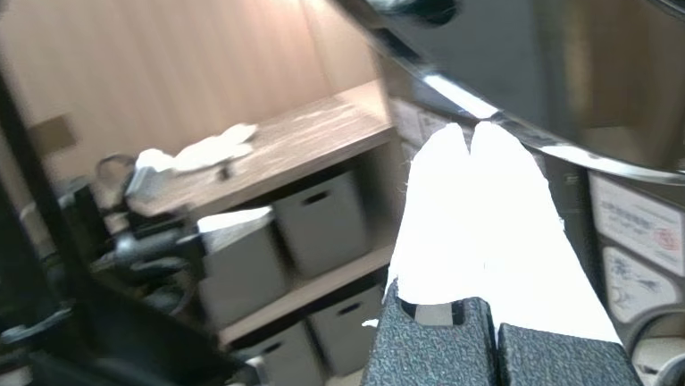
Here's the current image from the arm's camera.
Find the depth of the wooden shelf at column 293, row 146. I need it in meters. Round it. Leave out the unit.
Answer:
1.8
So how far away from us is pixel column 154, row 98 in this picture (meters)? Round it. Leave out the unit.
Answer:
2.0
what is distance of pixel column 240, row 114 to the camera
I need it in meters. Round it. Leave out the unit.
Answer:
2.2
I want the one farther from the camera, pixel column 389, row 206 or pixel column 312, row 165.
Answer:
pixel column 389, row 206
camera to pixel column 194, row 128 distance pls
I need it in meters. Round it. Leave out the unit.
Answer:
2.1
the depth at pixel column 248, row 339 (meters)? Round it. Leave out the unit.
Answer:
1.8
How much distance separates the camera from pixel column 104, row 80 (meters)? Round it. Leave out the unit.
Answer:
2.0
